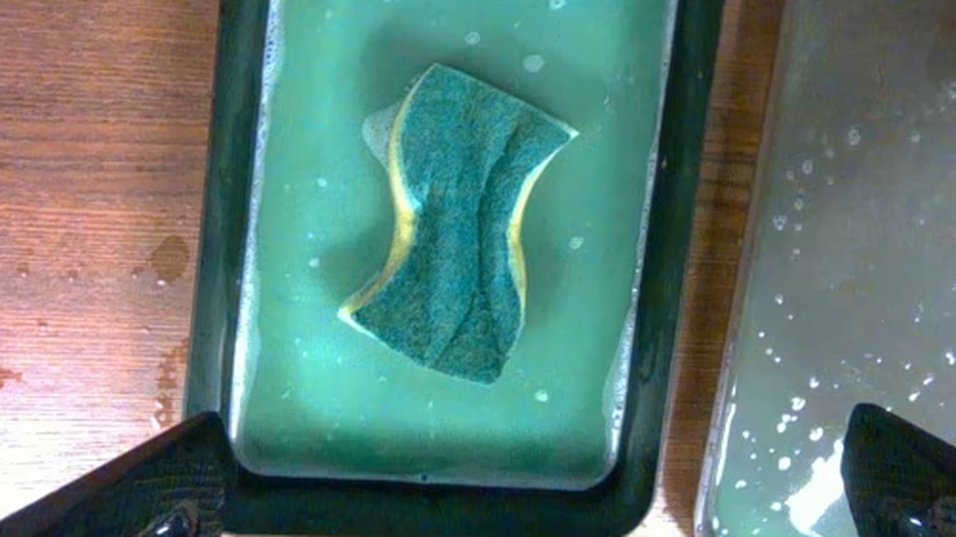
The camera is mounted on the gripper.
the sponge located at 475,143 left-right relation to gripper = left
